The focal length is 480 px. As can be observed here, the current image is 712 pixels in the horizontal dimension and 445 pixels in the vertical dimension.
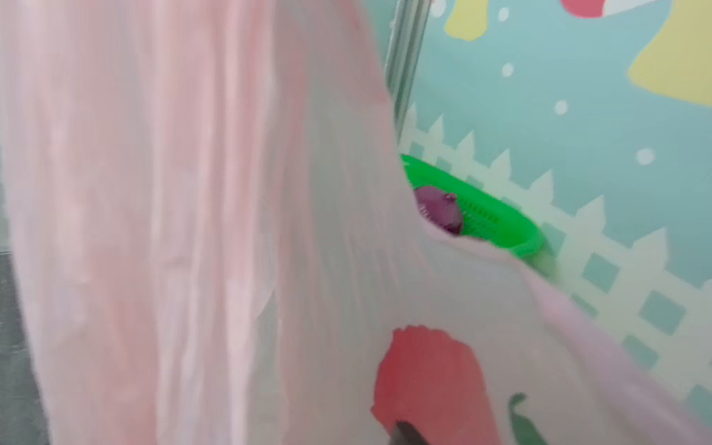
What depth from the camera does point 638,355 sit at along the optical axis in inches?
21.72

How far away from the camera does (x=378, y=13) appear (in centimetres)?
71.4

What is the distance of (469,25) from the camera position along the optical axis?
67.3cm

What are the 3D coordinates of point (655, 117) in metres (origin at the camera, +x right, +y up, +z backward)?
(0.264, 0.094, -0.516)

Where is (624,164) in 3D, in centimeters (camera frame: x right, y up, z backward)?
(25.0, 5.7, -54.3)

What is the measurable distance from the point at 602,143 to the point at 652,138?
44 millimetres

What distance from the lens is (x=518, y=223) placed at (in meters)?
0.62

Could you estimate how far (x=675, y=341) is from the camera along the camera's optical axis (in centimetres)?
52.6

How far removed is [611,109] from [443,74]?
9.25 inches

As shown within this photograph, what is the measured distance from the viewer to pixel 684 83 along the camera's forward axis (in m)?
0.49

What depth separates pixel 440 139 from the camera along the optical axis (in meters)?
0.74

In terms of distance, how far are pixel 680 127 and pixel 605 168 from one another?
71mm

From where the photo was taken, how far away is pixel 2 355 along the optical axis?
0.39 meters

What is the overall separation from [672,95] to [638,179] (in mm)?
76

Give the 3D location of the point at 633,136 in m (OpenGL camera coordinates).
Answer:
(0.254, 0.081, -0.534)

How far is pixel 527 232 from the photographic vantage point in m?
0.61
